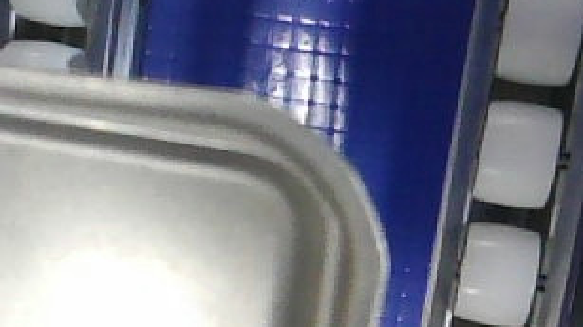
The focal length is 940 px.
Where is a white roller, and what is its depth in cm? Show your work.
Location: (545, 10)
Edge pixels: (506, 22), (582, 37)
Size in pixels = √((582 − 506)² + (37 − 22)²) = 77 px
Real size ≈ 2.2 cm
Distance = focal length × real size / size in pixels = 940 × 2.2 / 77 = 26.9 cm
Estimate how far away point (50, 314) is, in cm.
14.2
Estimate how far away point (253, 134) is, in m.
0.122
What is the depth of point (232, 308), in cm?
13.3
